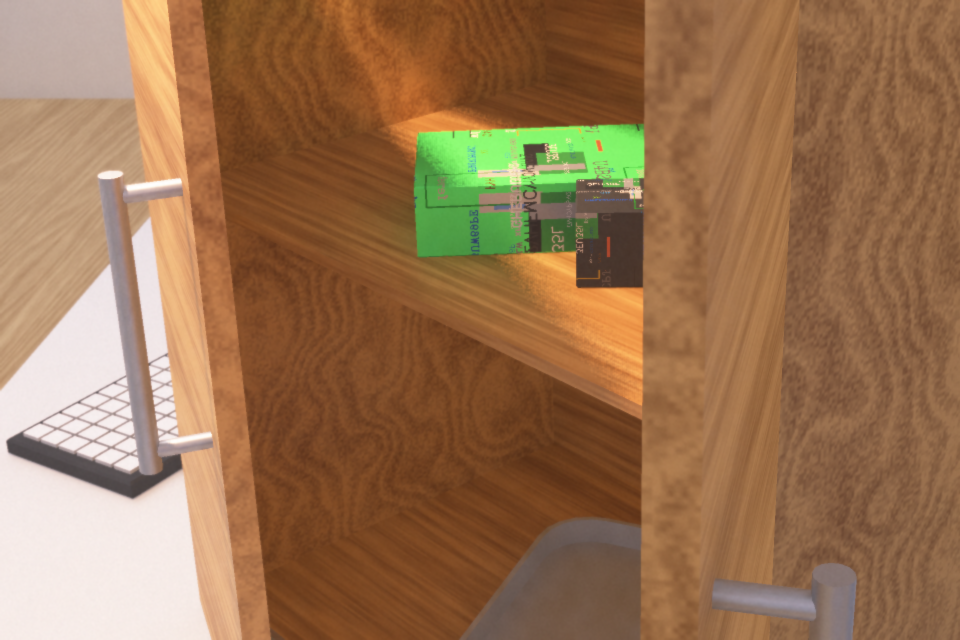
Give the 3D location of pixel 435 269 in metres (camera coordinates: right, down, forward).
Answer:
(-0.022, -0.024, 0.778)

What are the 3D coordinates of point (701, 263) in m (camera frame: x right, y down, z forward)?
(0.048, -0.012, 0.348)

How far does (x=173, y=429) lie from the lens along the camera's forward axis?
1.198 m

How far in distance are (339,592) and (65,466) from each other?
10.66 inches

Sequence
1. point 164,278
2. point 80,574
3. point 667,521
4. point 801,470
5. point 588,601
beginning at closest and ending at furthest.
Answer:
point 667,521 < point 801,470 < point 164,278 < point 588,601 < point 80,574

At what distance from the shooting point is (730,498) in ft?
1.438

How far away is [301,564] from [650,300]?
0.722 metres

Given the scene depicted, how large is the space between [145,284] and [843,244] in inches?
39.17

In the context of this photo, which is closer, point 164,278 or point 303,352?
point 164,278

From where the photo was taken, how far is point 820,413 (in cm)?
62.5

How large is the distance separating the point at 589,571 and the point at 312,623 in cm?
17.7

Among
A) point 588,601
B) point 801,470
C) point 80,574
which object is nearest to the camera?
point 801,470

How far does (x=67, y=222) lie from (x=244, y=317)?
2.808m

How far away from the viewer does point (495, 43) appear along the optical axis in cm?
102.4

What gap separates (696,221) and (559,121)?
0.647 meters

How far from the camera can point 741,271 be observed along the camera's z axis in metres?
0.418

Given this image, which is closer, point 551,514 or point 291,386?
point 291,386

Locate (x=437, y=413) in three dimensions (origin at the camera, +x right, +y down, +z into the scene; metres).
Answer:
(-0.029, 0.063, 1.090)

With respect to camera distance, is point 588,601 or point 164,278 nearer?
point 164,278

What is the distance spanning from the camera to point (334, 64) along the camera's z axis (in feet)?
3.110

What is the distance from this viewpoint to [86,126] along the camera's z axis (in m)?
4.302

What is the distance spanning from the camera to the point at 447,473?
1.114 m

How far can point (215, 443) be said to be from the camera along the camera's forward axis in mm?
756
